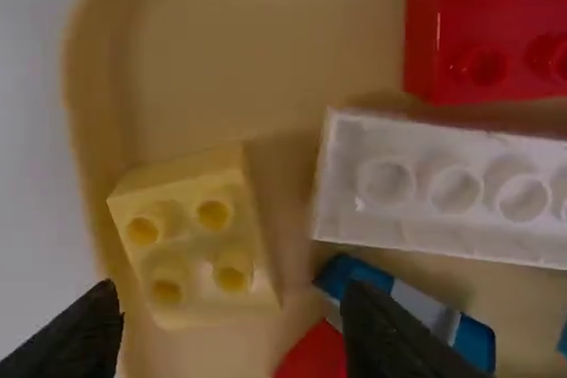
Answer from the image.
Prompt: After a 180-degree roll of the camera about its lens axis, is the red brick seen at <481, 21> pictured to the left or right of the pale yellow two-by-two block seen at <198, 241>?
Response: left

Prompt: Suppose the image is rotated so its right edge becomes the top edge. Would the white brick seen at <448, 189> be below or above the pale yellow two-by-two block seen at <198, 241>?
Response: above

Prompt: Suppose the lens faces north horizontally: is the white brick seen at <448, 189> more to the east or west of the image centre?
Response: east

